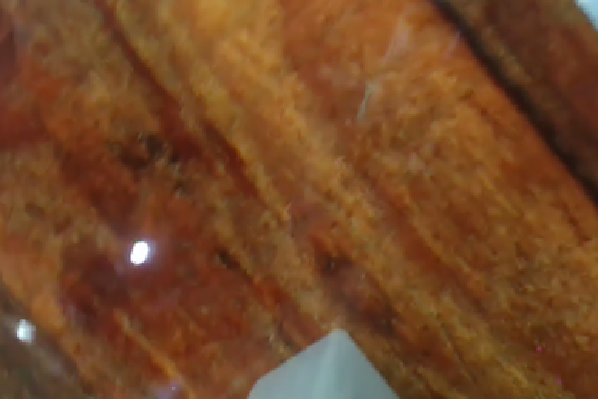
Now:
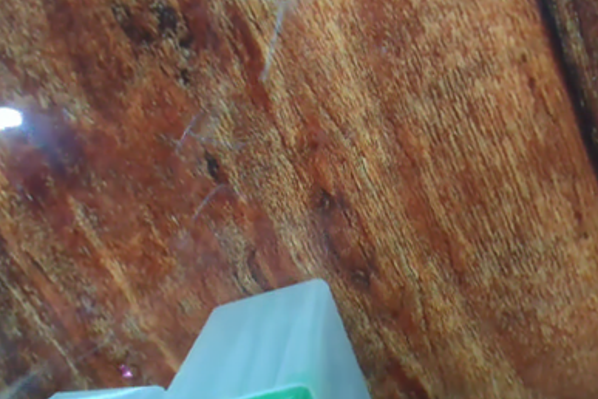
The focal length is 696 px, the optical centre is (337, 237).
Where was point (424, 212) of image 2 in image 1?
[423, 252]
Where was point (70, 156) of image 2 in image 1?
[106, 277]
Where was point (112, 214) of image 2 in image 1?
[152, 317]
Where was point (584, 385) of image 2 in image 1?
out of view
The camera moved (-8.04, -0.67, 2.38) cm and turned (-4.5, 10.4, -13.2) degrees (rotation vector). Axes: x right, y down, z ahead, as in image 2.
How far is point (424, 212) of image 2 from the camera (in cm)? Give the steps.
Same point in image 1: (423, 252)
Lens distortion: small
Corrected for the turn = (423, 252) rotated by (4.5, -10.4, 13.2) degrees = (298, 202)
Disparity in x = 298 - 424 = -126 px
Pixels from centre = 298 - 337 = -39 px
Depth = (focal length * move right - pixels from centre * move ahead) / disparity = (696 * (-8.04) - (-39) * 2.38) / (-126) = (-5595.84 - (-92.82)) / (-126) = -5503.02 / (-126) = 43.7 cm
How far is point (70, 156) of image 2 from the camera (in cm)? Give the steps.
Same point in image 1: (106, 277)
Lens distortion: small
Corrected for the turn = (106, 277) rotated by (4.5, -10.4, 13.2) degrees = (-41, 150)
Disparity in x = -41 - 70 = -111 px
Pixels from centre = -41 - 337 = -378 px
Depth = (focal length * move right - pixels from centre * move ahead) / disparity = (696 * (-8.04) - (-378) * 2.38) / (-111) = (-5595.84 - (-899.64)) / (-111) = -4696.2 / (-111) = 42.3 cm
